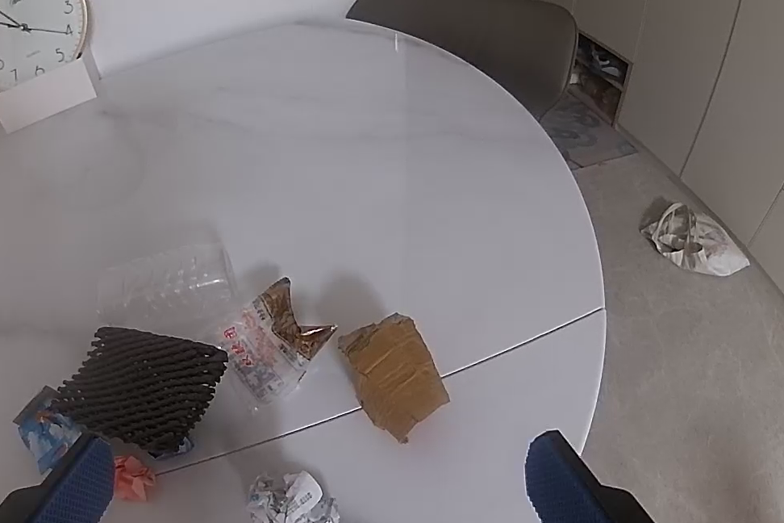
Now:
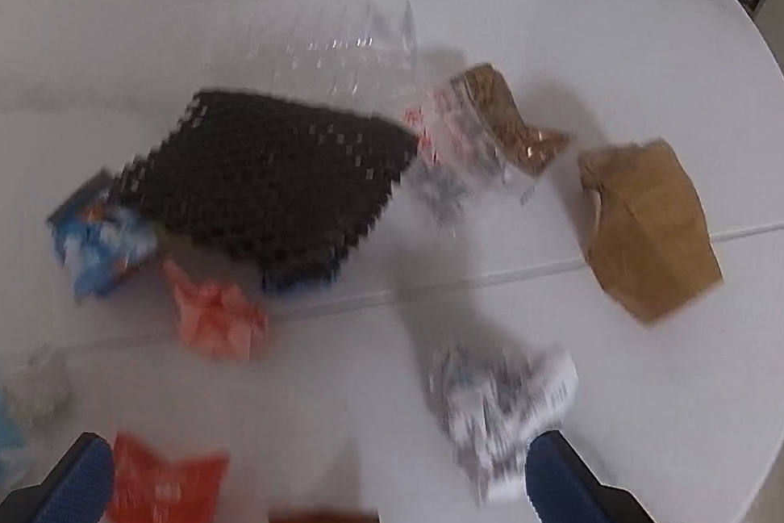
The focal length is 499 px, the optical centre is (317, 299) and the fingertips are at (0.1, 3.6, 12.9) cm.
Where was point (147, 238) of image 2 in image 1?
[77, 432]
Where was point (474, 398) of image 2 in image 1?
[259, 507]
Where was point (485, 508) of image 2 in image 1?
out of view
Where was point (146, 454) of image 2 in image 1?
out of view
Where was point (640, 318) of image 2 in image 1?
[398, 438]
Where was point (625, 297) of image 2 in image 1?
[385, 426]
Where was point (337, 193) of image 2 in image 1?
[180, 396]
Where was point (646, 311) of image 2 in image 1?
[400, 433]
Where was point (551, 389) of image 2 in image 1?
[299, 497]
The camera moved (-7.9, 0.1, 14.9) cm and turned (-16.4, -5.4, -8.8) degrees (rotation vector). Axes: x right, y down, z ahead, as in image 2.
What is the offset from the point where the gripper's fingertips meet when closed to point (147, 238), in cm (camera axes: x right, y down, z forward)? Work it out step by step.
In image 1: (77, 432)
Lens distortion: too large to triangulate
Estimated depth ≈ 23.6 cm
Right of the camera ≈ -8.5 cm
Down from the camera ≈ -3.0 cm
Offset = (right, down, depth) - fingertips = (-8.5, -3.0, 23.6) - (0.1, 3.6, 12.9) = (-8.6, -6.6, 10.7) cm
Would the fingertips close on that exact spot? no
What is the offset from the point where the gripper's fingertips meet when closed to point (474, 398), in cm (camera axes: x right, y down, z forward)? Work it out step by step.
In image 1: (259, 507)
Lens distortion: too large to triangulate
Estimated depth ≈ 19.0 cm
Right of the camera ≈ 6.3 cm
Down from the camera ≈ 4.0 cm
Offset = (right, down, depth) - fingertips = (6.3, 4.0, 19.0) - (0.1, 3.6, 12.9) = (6.2, 0.4, 6.1) cm
Would the fingertips close on that exact spot? no
